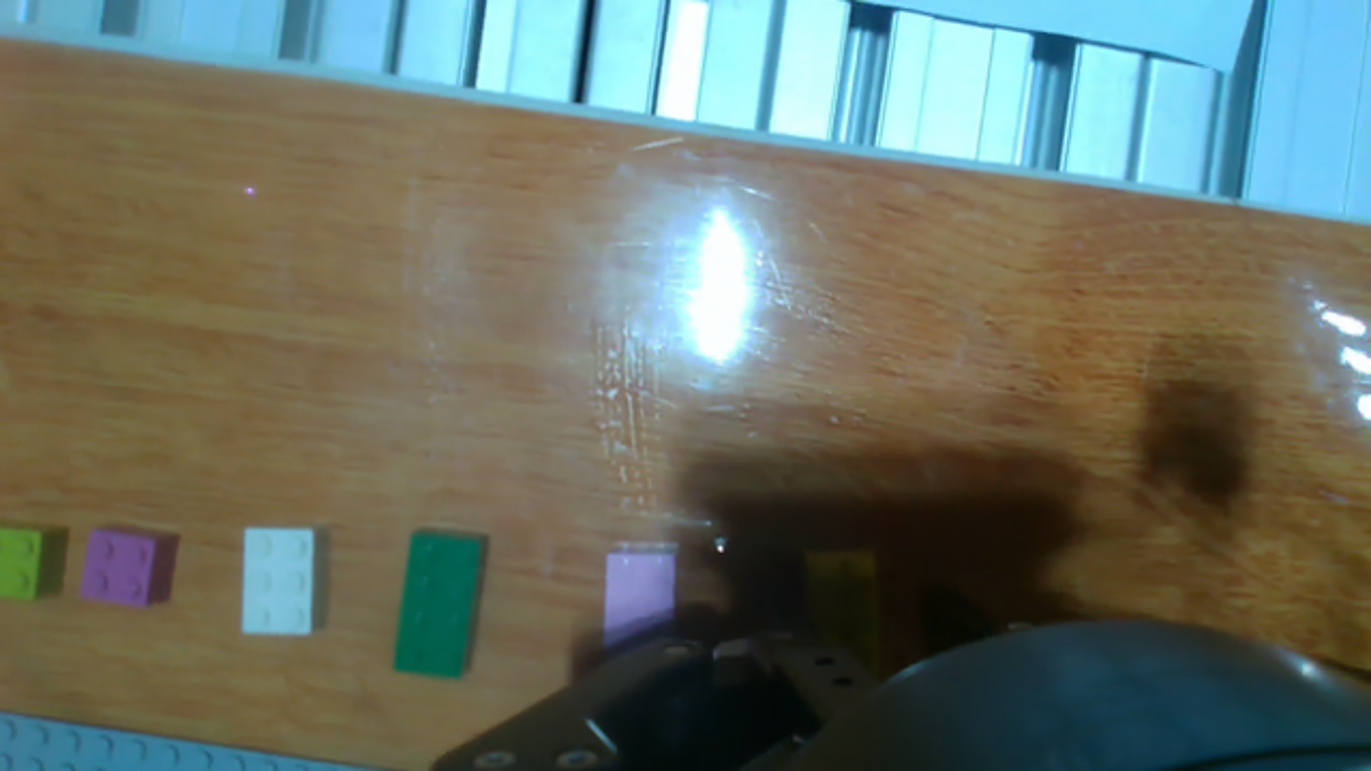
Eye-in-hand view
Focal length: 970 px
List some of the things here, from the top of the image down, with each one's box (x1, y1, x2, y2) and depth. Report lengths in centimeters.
1. green lego brick: [0, 525, 66, 600]; 22.6 cm
2. white lego brick: [242, 527, 319, 634]; 22.4 cm
3. magenta lego brick: [81, 529, 178, 606]; 22.6 cm
4. lime green lego brick: [0, 529, 43, 600]; 22.4 cm
5. green lego brick: [394, 531, 484, 677]; 22.5 cm
6. light purple lego brick: [604, 550, 677, 647]; 22.6 cm
7. yellow lego brick: [805, 550, 878, 672]; 23.3 cm

